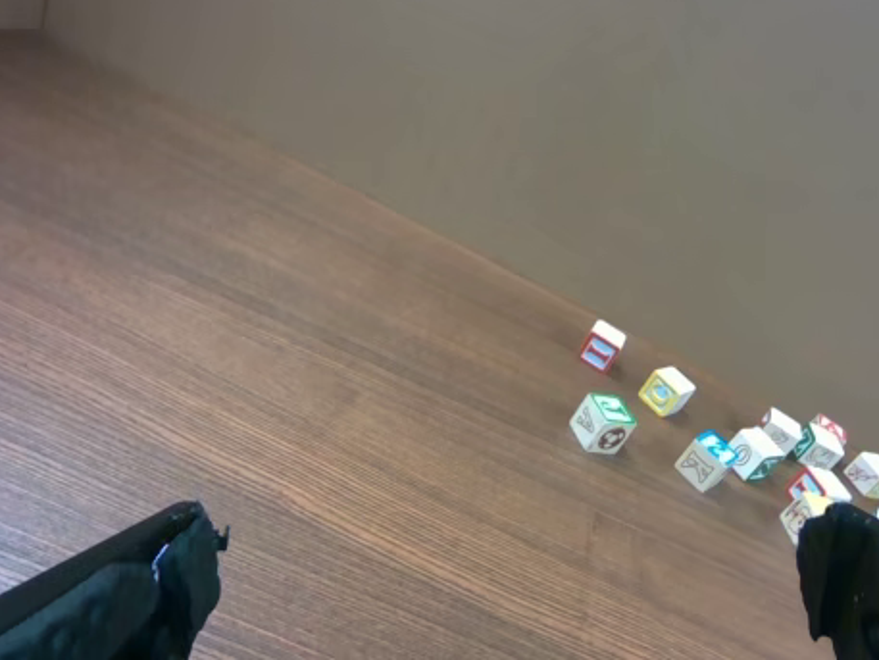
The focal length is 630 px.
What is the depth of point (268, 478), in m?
0.299
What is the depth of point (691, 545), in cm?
40.3
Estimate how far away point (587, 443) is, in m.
0.436
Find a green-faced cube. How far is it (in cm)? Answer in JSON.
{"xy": [602, 420], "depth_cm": 42.8}
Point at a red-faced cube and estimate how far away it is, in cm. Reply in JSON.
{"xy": [606, 339], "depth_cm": 53.2}
